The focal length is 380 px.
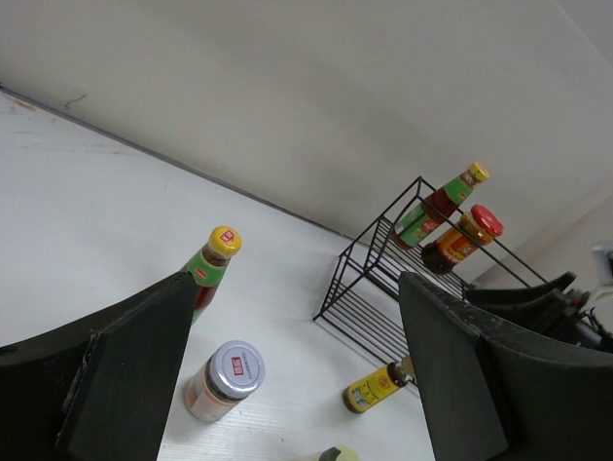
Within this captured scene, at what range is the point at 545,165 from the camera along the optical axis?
0.804 meters

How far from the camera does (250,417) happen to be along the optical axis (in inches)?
18.91

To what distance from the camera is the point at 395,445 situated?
1.884 feet

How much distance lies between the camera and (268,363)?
1.791 feet

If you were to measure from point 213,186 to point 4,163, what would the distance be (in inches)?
12.40

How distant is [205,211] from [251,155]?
0.145m

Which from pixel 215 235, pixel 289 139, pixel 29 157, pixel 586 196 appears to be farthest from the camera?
pixel 586 196

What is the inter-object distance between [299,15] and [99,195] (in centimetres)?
40.2

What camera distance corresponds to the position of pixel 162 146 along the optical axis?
707mm

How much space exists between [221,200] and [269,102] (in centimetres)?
19.7

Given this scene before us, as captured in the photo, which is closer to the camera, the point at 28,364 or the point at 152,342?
the point at 28,364

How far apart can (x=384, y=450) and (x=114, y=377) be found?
0.579 meters

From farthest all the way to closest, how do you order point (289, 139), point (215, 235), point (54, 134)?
point (289, 139), point (54, 134), point (215, 235)

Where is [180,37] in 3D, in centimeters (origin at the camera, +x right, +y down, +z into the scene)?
(-19.2, -29.3, 58.1)

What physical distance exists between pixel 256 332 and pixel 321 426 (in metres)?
0.161

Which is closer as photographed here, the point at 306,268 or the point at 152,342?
the point at 152,342

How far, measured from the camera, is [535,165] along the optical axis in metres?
0.802

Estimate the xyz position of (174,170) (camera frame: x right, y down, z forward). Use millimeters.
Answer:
(-242, -110, 701)

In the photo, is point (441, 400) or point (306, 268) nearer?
point (441, 400)

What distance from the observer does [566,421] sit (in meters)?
0.058

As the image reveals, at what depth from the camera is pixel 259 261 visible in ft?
2.196

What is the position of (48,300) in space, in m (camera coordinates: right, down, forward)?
(-0.299, 0.081, 0.438)

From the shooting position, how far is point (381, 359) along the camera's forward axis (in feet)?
2.223
